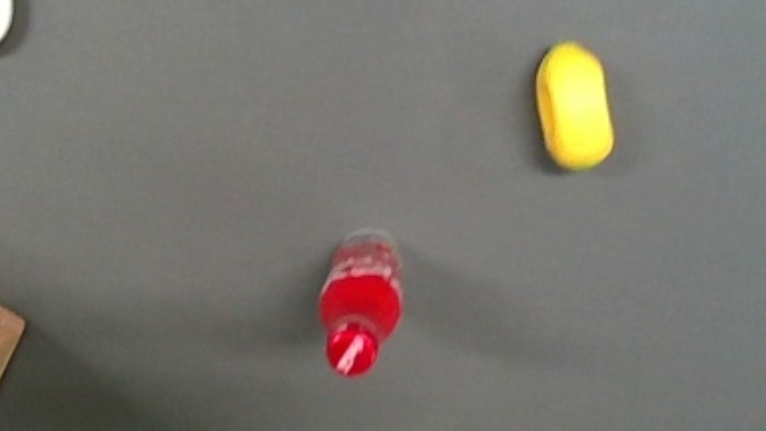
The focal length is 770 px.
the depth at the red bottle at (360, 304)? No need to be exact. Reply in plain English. Depth: 450mm.
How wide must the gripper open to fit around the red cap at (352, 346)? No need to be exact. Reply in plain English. Probably around 28mm.
